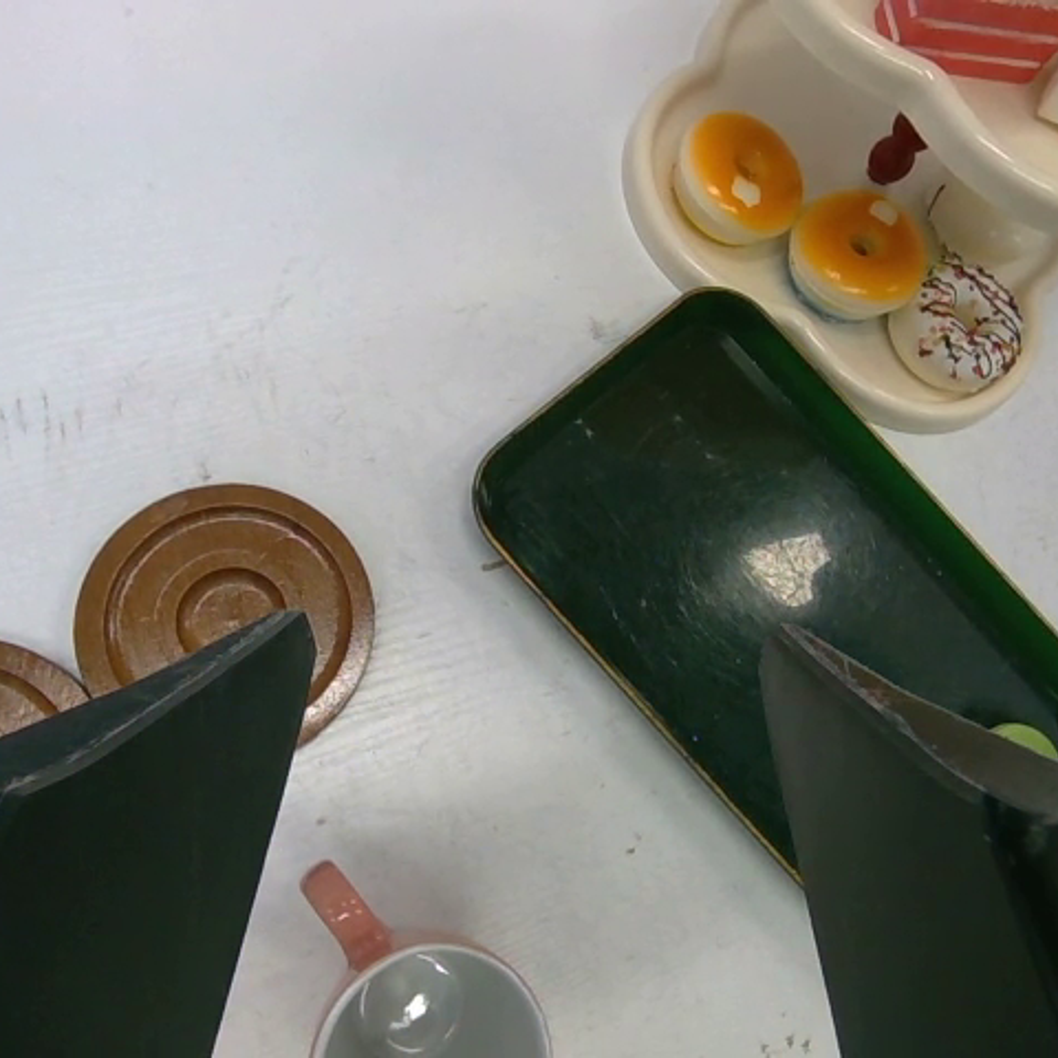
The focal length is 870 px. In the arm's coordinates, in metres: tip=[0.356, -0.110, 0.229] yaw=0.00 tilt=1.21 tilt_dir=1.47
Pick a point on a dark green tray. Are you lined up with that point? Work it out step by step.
Dark green tray: at (695, 501)
Going straight down, the gripper lands at: (412, 738)
Error right in the image ≈ 0.123 m
Error up in the image ≈ 0.112 m
Image right, in the arm's axes = (cos(yaw), sin(yaw)) = (cos(0.00), sin(0.00)) = (1.000, 0.000)
Image up, in the arm's axes = (-sin(yaw), cos(yaw)) = (0.000, 1.000)
Move = error right × image right + error up × image up = 0.123 × (1.000, 0.000) + 0.112 × (0.000, 1.000) = (0.123, 0.112) m
New position = tip + move = (0.356, -0.110) + (0.123, 0.112) = (0.479, 0.002) m
Distance to move = √(0.123² + 0.112²) = 0.166 m
Lined up (within 0.02 m)? 0.166 ≥ 0.02, so no
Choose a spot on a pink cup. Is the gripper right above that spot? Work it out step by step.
Pink cup: at (422, 992)
Going straight down, the gripper lands at: (412, 738)
Error right in the image ≈ 0.007 m
Error up in the image ≈ -0.088 m
Image right, in the arm's axes = (cos(yaw), sin(yaw)) = (cos(0.00), sin(0.00)) = (1.000, 0.000)
Image up, in the arm's axes = (-sin(yaw), cos(yaw)) = (0.000, 1.000)
Move = error right × image right + error up × image up = 0.007 × (1.000, 0.000) + (-0.088) × (0.000, 1.000) = (0.007, -0.088) m
New position = tip + move = (0.356, -0.110) + (0.007, -0.088) = (0.363, -0.198) m
Distance to move = √(0.007² + (-0.088)²) = 0.088 m
Lined up (within 0.02 m)? 0.088 ≥ 0.02, so no
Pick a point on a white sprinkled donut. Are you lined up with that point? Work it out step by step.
White sprinkled donut: at (955, 336)
Going straight down, the gripper lands at: (412, 738)
Error right in the image ≈ 0.250 m
Error up in the image ≈ 0.201 m
Image right, in the arm's axes = (cos(yaw), sin(yaw)) = (cos(0.00), sin(0.00)) = (1.000, 0.000)
Image up, in the arm's axes = (-sin(yaw), cos(yaw)) = (0.000, 1.000)
Move = error right × image right + error up × image up = 0.250 × (1.000, 0.000) + 0.201 × (0.000, 1.000) = (0.250, 0.201) m
New position = tip + move = (0.356, -0.110) + (0.250, 0.201) = (0.606, 0.091) m
Distance to move = √(0.250² + 0.201²) = 0.321 m
Lined up (within 0.02 m)? 0.321 ≥ 0.02, so no
